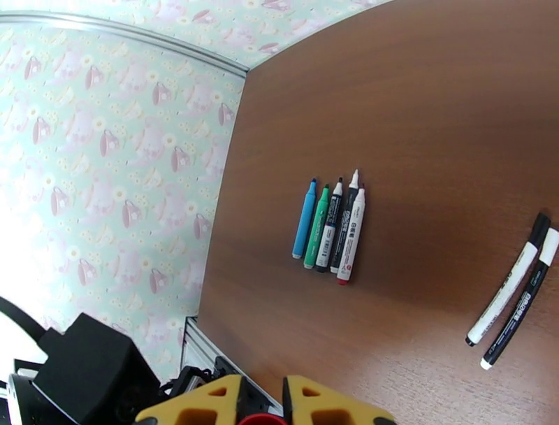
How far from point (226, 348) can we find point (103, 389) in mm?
551

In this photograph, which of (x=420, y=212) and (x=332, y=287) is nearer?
(x=420, y=212)

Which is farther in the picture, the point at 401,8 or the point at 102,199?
the point at 102,199

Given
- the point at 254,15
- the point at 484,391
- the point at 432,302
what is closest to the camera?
the point at 484,391

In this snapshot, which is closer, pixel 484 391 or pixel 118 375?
pixel 118 375

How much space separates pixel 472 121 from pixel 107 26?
814mm

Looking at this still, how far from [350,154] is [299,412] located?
0.381 metres

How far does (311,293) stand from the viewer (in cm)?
42.0

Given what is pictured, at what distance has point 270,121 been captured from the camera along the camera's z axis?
584 millimetres

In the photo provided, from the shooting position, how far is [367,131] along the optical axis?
37.3cm

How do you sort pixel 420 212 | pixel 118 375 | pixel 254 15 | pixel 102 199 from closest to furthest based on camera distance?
pixel 118 375, pixel 420 212, pixel 254 15, pixel 102 199

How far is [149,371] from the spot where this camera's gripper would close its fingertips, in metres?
0.057

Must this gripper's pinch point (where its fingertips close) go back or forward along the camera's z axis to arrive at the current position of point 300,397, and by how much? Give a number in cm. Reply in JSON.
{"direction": "back", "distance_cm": 1.7}

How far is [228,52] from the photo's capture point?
2.243ft

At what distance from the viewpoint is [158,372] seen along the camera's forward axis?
74.7 centimetres

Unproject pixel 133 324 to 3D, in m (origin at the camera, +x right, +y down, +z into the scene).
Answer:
(-0.369, 0.238, 0.695)

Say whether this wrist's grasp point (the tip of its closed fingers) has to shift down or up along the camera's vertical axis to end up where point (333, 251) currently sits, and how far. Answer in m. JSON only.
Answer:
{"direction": "up", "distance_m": 0.026}

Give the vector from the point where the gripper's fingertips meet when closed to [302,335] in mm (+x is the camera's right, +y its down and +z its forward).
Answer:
(42, 99, 331)

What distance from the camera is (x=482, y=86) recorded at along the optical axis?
23.1 centimetres

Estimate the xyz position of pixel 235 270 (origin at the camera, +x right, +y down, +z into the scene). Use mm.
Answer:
(-74, 73, 600)

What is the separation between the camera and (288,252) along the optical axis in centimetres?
47.4

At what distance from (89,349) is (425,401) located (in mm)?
315

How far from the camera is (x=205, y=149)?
0.753 m

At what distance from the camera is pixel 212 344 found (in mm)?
638

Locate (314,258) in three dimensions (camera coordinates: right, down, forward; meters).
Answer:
(0.058, 0.032, 0.409)

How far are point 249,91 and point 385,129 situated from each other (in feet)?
1.514

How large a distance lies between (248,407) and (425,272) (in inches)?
15.19
